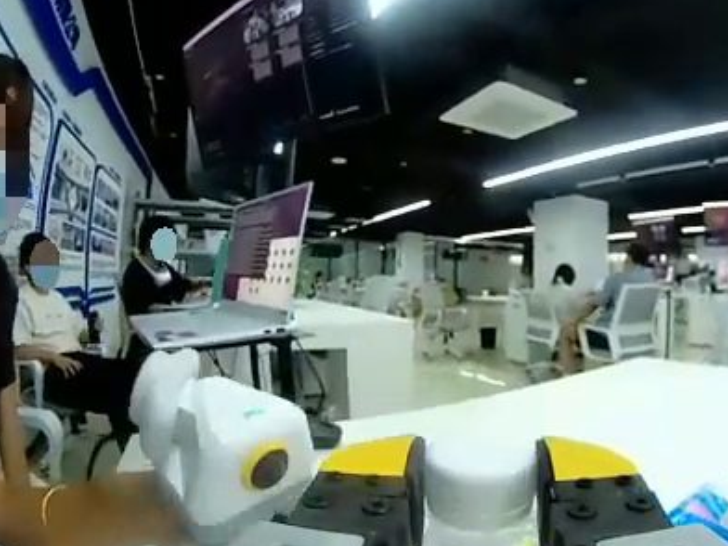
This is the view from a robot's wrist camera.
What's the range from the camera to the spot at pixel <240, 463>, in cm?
It's roughly 14.6 centimeters from the lens.
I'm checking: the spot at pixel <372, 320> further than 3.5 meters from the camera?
no
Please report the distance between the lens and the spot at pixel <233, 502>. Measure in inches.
Somewhere near 5.7 inches.
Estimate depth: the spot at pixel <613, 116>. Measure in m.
3.128 meters from the camera.
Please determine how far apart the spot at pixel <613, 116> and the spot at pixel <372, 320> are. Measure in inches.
Straight line: 125.8 inches.
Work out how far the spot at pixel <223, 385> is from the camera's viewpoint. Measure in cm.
Looks like 17.1 centimeters.
